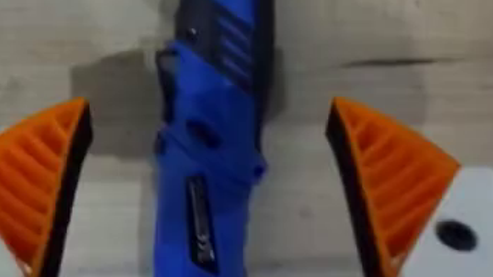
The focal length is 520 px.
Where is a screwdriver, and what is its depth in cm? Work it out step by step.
Location: (213, 107)
Opposite edges: (163, 115), (262, 123)
Span in pixels = sqrt((262 - 163)^2 + (123 - 115)^2) = 99 px
Actual span ≈ 4.6 cm
Distance from the camera = focal length * actual span / span in pixels = 520 * 4.6 / 99 = 24.2 cm
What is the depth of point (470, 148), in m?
0.298
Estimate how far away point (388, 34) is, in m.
0.280
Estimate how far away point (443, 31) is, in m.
0.282
